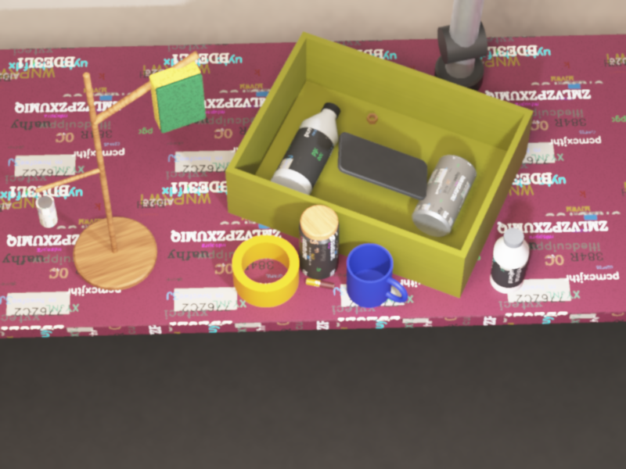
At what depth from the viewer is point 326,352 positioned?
4.022 metres

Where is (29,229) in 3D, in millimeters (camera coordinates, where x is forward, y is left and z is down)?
(3175, 454, -8)

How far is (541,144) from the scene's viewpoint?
10.702ft

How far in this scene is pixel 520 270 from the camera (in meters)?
3.062

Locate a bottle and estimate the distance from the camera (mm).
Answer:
(509, 262), 3036 mm

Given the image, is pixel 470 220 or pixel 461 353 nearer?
pixel 470 220

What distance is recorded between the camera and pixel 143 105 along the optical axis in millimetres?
3306

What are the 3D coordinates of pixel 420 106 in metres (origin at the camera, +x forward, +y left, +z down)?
(3.252, -0.176, -0.210)

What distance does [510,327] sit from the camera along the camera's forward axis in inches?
159.58

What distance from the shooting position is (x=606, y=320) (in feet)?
10.208

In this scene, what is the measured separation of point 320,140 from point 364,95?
0.151m

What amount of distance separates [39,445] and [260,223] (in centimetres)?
96.6

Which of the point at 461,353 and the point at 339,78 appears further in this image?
the point at 461,353

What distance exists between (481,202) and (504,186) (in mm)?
71

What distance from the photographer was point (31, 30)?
11.775 ft

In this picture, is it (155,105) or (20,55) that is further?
(20,55)

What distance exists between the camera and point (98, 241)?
3.147 m

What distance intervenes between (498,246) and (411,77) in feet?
1.106
